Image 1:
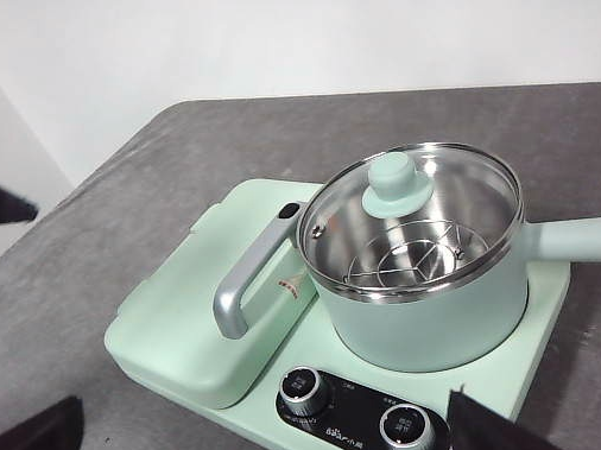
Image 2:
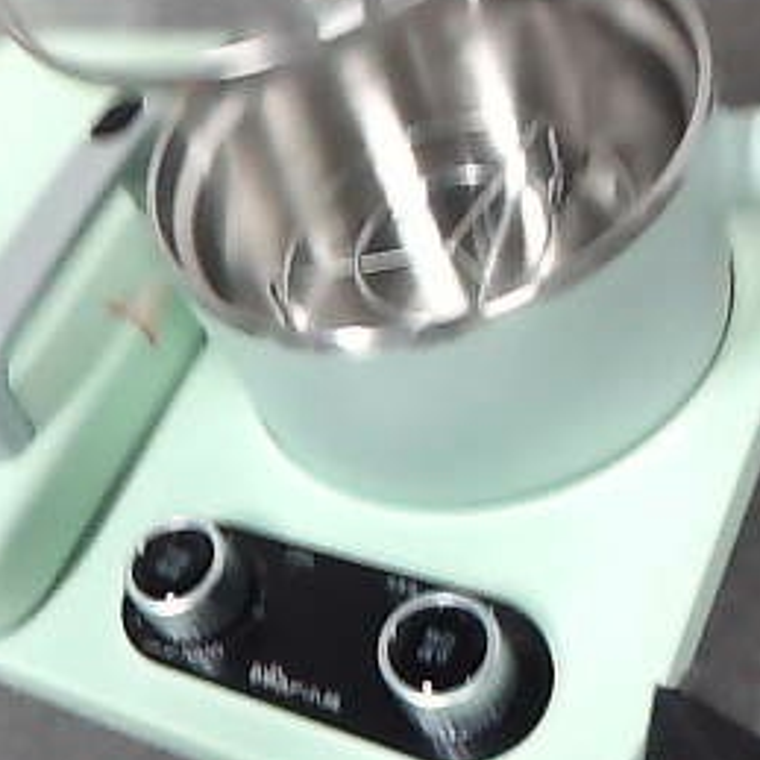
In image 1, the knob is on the right.
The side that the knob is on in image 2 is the left.
